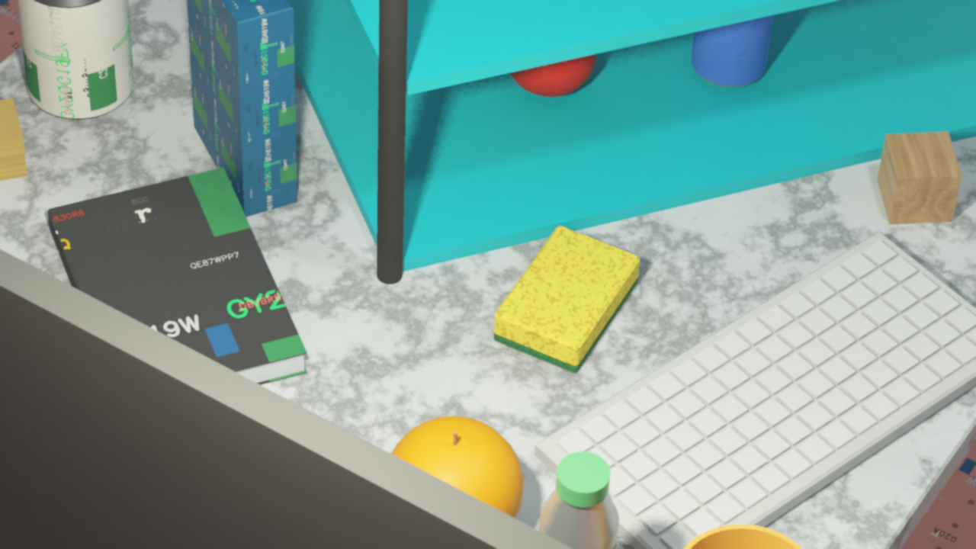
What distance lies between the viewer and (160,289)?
1829mm

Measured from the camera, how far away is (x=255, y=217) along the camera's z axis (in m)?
1.903

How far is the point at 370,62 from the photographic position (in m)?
1.997

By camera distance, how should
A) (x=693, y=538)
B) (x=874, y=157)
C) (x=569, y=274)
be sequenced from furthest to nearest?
(x=874, y=157), (x=569, y=274), (x=693, y=538)

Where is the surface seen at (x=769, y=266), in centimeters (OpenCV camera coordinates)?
(18.7, -0.5, 188.9)

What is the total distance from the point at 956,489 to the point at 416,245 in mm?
1153

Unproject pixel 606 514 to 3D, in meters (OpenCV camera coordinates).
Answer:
(0.067, 0.135, 1.602)

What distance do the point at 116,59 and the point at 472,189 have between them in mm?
259

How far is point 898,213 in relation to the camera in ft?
6.273

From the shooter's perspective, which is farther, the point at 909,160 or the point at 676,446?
the point at 909,160

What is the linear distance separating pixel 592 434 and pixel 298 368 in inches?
7.64

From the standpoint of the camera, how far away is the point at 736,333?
5.995 feet

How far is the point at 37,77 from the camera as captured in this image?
194.1 centimetres

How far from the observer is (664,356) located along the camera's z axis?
1.830 meters

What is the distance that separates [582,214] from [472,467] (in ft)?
0.952

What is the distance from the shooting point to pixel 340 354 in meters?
1.822

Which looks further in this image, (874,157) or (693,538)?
(874,157)
